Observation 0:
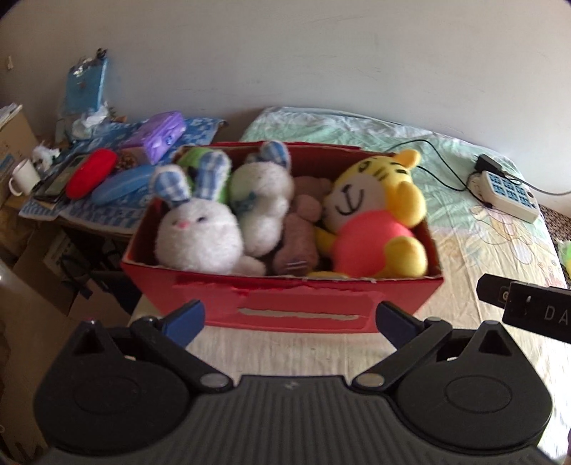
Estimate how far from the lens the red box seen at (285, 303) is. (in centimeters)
23.3 centimeters
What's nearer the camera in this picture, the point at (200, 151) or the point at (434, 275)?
the point at (434, 275)
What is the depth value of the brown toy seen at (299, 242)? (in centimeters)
26.8 centimeters
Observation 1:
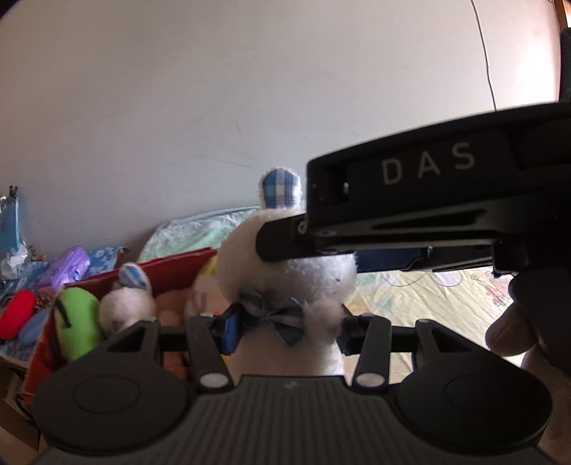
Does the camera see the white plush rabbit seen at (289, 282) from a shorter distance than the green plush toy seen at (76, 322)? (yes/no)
yes
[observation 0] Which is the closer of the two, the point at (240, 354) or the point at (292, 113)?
the point at (240, 354)
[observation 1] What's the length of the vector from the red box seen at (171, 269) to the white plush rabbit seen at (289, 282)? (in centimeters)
24.2 centimeters
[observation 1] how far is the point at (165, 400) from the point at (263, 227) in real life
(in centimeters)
8.9 centimeters
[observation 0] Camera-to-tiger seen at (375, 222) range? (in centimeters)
24.7 centimeters
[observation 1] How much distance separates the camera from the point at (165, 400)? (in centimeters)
4.8 centimeters
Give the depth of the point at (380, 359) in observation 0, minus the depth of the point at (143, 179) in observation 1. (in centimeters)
-34.8 centimeters
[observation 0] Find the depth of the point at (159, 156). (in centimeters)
52.9 centimeters
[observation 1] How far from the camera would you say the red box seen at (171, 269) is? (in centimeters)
31.2 centimeters
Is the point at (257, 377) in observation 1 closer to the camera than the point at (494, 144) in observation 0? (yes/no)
yes
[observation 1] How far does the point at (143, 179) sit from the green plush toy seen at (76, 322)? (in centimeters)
51.0 centimeters
